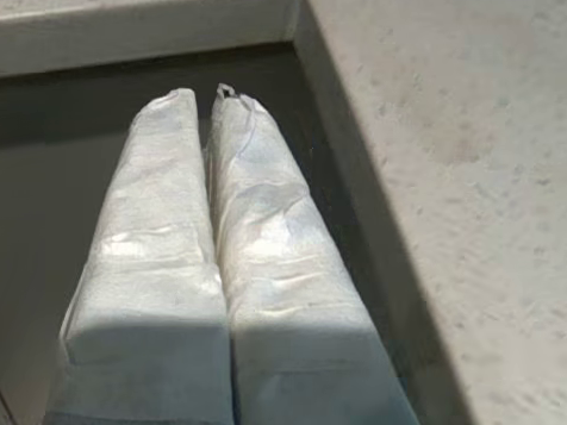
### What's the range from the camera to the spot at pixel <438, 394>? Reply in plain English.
The depth of the spot at pixel <438, 394> is 27.8 cm.

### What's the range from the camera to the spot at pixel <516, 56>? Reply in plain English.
The depth of the spot at pixel <516, 56> is 34.4 cm.

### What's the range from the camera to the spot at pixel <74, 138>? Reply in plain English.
The depth of the spot at pixel <74, 138> is 37.8 cm.

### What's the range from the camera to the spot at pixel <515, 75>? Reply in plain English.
The depth of the spot at pixel <515, 75> is 33.9 cm.

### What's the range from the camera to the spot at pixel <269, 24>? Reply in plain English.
The depth of the spot at pixel <269, 24> is 35.7 cm.

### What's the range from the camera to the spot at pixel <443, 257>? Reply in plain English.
The depth of the spot at pixel <443, 257> is 29.1 cm.

